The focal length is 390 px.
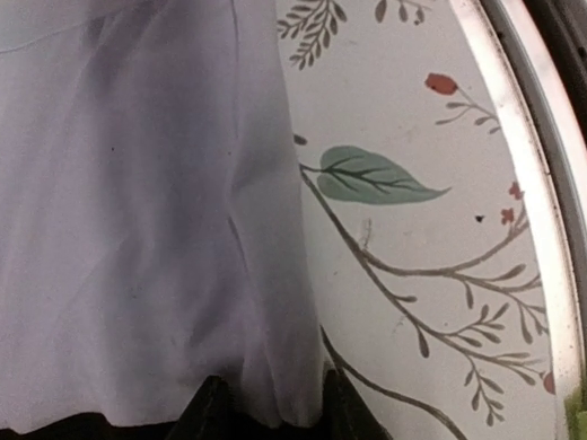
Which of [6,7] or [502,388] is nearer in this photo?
[502,388]

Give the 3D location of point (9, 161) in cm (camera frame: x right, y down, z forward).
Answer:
(-11.6, -2.2, 12.6)

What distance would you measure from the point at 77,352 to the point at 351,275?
0.10 meters

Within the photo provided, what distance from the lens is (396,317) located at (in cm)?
9.5

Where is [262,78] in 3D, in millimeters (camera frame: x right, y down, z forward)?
(-9, -41, 105)

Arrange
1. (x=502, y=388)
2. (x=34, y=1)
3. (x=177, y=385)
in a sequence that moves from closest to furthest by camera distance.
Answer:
(x=502, y=388) → (x=177, y=385) → (x=34, y=1)

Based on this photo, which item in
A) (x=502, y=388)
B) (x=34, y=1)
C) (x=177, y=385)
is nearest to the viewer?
(x=502, y=388)

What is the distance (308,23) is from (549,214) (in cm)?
8.9

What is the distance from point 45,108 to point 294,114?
0.325 ft

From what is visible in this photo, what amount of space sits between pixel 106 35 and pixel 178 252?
0.09 m

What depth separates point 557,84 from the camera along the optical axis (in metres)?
0.10

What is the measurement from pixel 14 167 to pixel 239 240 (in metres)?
0.10

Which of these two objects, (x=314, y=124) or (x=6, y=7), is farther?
(x=6, y=7)

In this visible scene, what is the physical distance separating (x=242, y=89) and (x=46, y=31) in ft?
0.35

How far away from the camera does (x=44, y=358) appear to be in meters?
0.12

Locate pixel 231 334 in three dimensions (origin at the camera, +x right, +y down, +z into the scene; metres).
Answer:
(-0.017, 0.032, 0.104)

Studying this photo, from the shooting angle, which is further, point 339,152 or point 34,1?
point 34,1

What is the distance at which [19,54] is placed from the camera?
0.13 metres

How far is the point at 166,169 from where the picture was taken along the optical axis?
110 millimetres

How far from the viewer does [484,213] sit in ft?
0.29

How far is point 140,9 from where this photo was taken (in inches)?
4.66

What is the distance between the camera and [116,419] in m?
0.11

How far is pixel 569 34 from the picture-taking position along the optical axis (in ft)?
0.31
